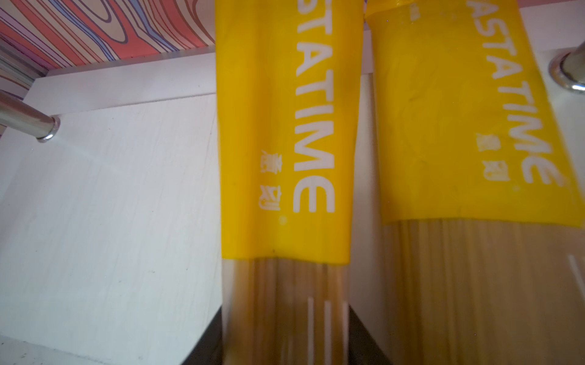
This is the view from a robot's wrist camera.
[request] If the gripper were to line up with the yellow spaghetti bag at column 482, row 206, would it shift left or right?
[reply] Right.
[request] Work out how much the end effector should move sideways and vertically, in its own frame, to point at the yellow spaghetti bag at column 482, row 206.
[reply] 8.6 cm to the right and 4.0 cm up.
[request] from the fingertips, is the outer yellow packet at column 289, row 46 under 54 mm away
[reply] No.
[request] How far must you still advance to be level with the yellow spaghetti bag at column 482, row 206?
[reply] 1.0 cm.
